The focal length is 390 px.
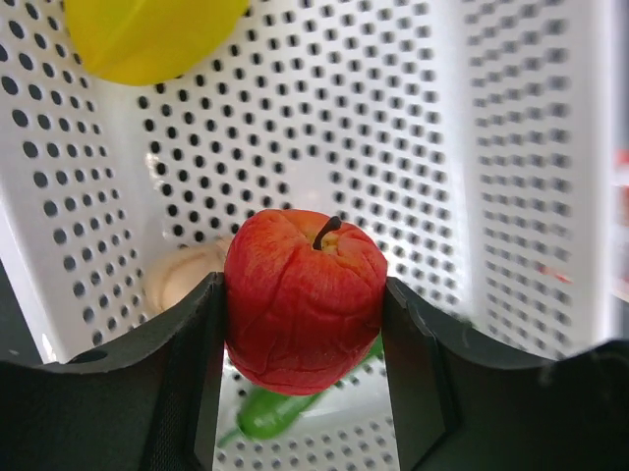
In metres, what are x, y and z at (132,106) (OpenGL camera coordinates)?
(-0.096, 0.069, -0.201)

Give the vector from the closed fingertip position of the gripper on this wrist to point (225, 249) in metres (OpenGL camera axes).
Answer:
(-0.046, 0.011, -0.064)

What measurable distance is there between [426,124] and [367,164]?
0.04 m

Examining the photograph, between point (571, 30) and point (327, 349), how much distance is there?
163 mm

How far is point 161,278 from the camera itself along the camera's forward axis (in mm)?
187

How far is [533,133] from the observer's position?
0.19 metres

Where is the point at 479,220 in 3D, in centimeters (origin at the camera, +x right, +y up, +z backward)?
(10.0, 1.1, -23.5)

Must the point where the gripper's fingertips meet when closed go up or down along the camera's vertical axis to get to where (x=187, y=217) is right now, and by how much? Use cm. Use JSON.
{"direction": "up", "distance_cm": 3.0}

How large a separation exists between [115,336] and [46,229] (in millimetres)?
59

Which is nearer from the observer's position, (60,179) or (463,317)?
(60,179)

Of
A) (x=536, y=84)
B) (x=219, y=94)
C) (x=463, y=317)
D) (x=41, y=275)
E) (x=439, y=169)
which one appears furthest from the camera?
(x=463, y=317)

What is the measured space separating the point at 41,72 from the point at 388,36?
16.9 centimetres

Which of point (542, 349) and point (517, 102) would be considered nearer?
point (517, 102)

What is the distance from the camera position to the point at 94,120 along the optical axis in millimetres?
190

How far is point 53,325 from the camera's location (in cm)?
14.4

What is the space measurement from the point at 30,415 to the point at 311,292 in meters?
0.07

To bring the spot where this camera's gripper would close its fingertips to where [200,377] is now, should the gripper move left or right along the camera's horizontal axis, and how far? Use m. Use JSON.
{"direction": "left", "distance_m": 0.026}

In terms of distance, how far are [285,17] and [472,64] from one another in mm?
105

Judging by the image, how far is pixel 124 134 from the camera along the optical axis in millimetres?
203

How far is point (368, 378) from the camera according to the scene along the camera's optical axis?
0.828 feet

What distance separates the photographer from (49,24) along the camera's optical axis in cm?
16.5

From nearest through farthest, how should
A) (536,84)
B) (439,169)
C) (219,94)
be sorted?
1. (536,84)
2. (219,94)
3. (439,169)

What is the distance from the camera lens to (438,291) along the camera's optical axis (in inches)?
9.92

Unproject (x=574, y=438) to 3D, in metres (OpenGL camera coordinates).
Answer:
(0.030, -0.023, -0.044)

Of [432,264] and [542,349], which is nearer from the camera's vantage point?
[542,349]

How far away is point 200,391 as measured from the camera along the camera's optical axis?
0.10 metres

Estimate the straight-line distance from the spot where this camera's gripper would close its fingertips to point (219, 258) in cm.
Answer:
7.3
